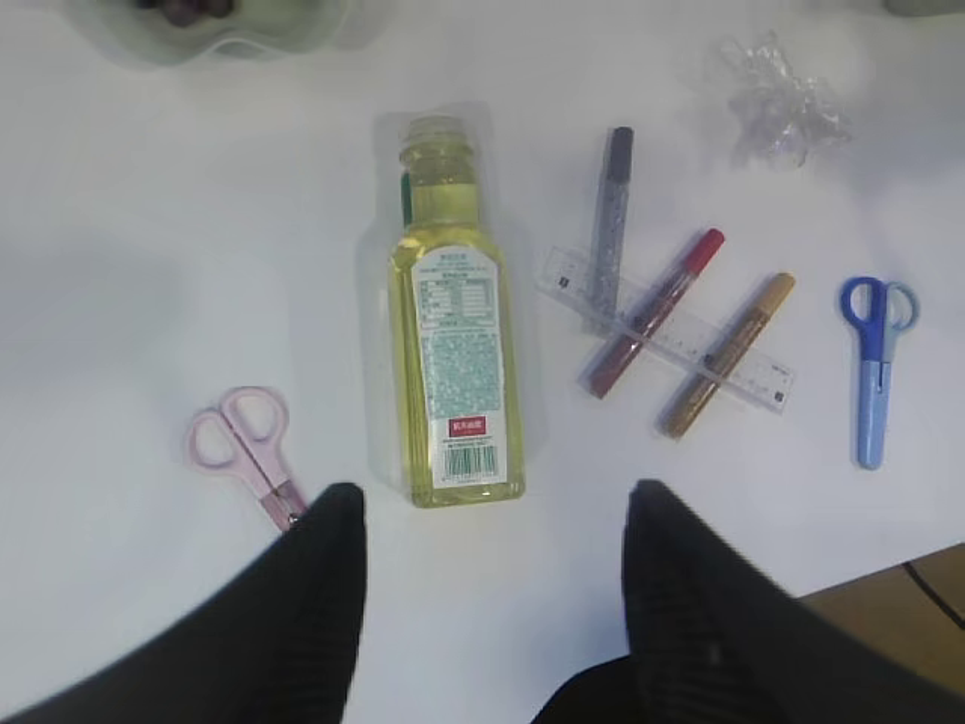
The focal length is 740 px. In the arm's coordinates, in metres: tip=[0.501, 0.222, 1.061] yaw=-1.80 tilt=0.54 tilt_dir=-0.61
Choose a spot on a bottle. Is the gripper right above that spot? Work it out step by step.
Bottle: at (460, 426)
Where the gripper would land: (368, 463)
Offset right in the image ≈ 0.038 m
Offset up in the image ≈ 0.020 m
Image right, in the arm's axes = (cos(yaw), sin(yaw)) = (cos(-1.80), sin(-1.80)) = (-0.227, -0.974)
Image up, in the arm's axes = (-sin(yaw), cos(yaw)) = (0.974, -0.227)
Move = offset right × image right + offset up × image up = 0.038 × (-0.227, -0.974) + 0.020 × (0.974, -0.227) = (0.011, -0.042) m
Goal = tip + move = (0.501, 0.222) + (0.011, -0.042) = (0.512, 0.180) m
Length of the move = √(0.011² + (-0.042)²) = 0.043 m
Lined up (within 0.02 m)? 0.043 ≥ 0.02, so no
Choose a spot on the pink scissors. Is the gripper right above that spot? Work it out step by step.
Pink scissors: at (257, 463)
Where the gripper would land: (368, 463)
Offset right in the image ≈ -0.058 m
Offset up in the image ≈ 0.000 m
Image right, in the arm's axes = (cos(yaw), sin(yaw)) = (cos(-1.80), sin(-1.80)) = (-0.227, -0.974)
Image up, in the arm's axes = (-sin(yaw), cos(yaw)) = (0.974, -0.227)
Move = offset right × image right + offset up × image up = -0.058 × (-0.227, -0.974) + 0.000 × (0.974, -0.227) = (0.013, 0.056) m
Goal = tip + move = (0.501, 0.222) + (0.013, 0.056) = (0.514, 0.278) m
Length of the move = √(0.013² + 0.056²) = 0.057 m
Lined up (within 0.02 m)? 0.057 ≥ 0.02, so no
